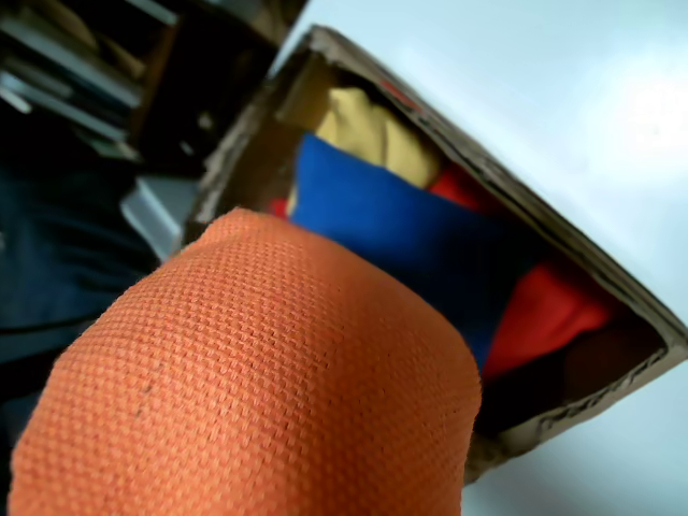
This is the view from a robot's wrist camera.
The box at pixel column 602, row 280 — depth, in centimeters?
about 10.0cm
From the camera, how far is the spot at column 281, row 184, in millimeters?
about 198mm
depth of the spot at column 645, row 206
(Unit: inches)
about 5.9in
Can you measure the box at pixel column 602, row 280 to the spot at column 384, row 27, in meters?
about 0.154m
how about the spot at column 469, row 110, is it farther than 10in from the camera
no
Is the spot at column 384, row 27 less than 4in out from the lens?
no
